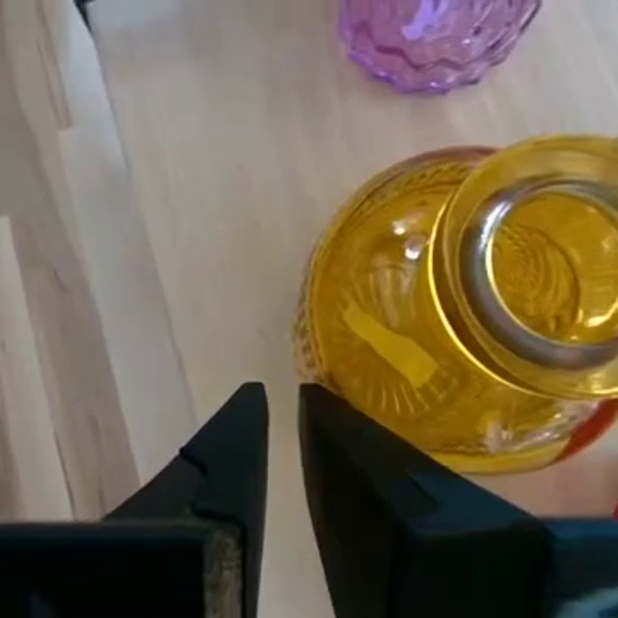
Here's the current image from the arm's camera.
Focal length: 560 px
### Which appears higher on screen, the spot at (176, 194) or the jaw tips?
The spot at (176, 194).

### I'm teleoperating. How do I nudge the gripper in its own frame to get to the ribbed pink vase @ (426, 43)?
Right by 2.0 inches, up by 2.9 inches and forward by 4.1 inches.

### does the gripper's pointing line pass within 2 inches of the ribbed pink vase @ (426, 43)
No.

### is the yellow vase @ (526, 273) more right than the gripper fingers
Yes.

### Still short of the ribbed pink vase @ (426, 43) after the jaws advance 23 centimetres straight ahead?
No.

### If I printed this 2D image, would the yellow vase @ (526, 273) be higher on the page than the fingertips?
Yes.

